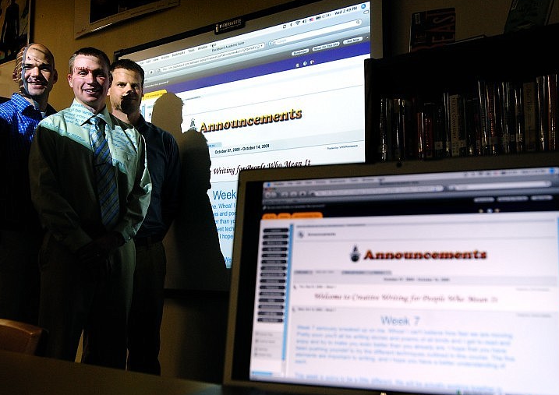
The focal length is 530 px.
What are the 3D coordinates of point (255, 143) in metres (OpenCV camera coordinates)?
(-0.11, -0.24, 2.40)

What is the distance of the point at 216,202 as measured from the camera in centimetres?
254

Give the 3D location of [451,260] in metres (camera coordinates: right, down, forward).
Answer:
(0.19, 0.07, 0.58)

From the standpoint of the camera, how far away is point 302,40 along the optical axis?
2.29 meters

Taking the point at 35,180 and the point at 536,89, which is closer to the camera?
the point at 536,89

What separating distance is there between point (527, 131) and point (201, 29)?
1740 millimetres

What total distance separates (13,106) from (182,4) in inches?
39.4

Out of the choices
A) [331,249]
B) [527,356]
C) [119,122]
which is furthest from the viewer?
[119,122]

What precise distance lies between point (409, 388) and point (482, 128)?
1.12m

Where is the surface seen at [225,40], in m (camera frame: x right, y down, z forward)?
(-0.26, -0.76, 2.58)

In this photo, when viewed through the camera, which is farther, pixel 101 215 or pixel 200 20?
pixel 200 20

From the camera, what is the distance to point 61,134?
7.09 feet

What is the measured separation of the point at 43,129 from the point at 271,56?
1.02 m

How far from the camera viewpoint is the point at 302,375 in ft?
1.99

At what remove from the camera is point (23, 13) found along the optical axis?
12.0ft

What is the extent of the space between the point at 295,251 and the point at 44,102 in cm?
240

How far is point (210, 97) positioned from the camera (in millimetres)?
2598

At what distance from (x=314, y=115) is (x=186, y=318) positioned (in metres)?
1.20

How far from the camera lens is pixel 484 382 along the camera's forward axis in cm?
54

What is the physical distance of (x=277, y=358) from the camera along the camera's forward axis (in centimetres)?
62

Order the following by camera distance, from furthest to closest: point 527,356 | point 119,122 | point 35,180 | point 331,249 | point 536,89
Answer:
1. point 119,122
2. point 35,180
3. point 536,89
4. point 331,249
5. point 527,356

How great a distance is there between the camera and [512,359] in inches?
21.1

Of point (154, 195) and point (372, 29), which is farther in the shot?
point (154, 195)
